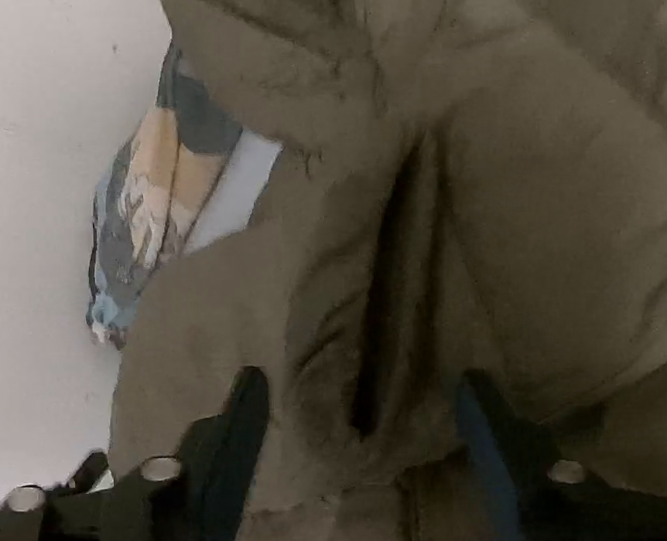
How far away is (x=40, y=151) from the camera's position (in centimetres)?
115.5

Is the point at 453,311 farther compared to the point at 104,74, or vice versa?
the point at 104,74

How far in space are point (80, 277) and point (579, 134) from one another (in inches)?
46.82

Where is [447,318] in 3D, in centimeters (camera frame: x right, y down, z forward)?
(3.3, 1.4, 13.4)

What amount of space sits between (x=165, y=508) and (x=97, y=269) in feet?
3.41

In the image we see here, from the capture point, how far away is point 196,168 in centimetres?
66.5

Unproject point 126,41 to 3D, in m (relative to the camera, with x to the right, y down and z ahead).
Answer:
(-0.505, -0.543, 0.974)

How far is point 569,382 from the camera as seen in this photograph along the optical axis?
0.340 feet

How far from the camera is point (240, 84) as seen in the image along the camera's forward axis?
1.152 feet

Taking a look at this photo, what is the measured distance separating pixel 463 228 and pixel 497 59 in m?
0.06

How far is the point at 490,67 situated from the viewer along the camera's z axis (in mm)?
147

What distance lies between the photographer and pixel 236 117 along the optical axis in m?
0.37

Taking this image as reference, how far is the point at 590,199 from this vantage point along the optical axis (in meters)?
0.10

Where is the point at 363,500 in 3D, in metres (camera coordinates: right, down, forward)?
(0.011, 0.093, 0.176)

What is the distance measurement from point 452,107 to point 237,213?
44.4 centimetres

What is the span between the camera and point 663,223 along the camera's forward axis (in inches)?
3.48

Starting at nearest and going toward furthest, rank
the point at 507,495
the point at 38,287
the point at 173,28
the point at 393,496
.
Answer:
the point at 507,495
the point at 393,496
the point at 173,28
the point at 38,287

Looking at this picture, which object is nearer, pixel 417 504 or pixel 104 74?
pixel 417 504

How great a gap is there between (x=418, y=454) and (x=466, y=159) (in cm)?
9.3

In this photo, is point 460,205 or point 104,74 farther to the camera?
point 104,74

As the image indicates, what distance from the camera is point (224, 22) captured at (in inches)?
12.98

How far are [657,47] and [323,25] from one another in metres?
0.32

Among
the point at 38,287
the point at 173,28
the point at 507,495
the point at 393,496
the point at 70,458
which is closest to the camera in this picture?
the point at 507,495
